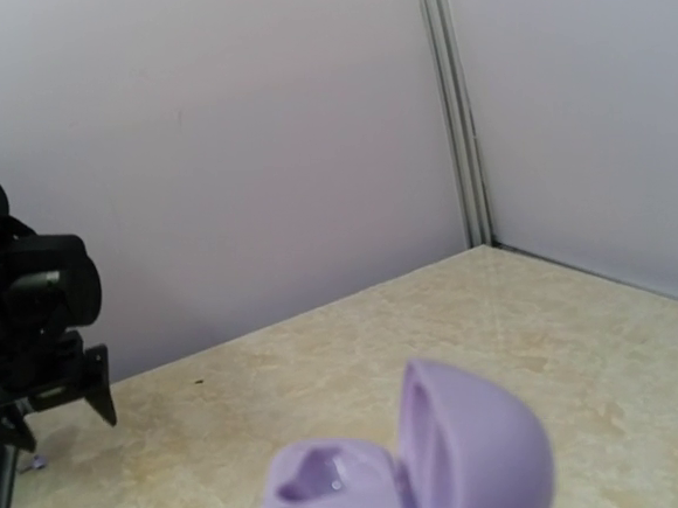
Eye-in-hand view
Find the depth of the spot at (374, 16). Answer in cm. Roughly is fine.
approximately 84 cm

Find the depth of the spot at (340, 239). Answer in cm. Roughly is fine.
approximately 88 cm

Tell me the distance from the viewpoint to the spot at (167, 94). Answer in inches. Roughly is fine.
approximately 29 in

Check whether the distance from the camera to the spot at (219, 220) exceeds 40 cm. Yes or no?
yes

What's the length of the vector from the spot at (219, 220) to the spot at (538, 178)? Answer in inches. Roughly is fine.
approximately 18 in

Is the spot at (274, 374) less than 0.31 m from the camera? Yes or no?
no

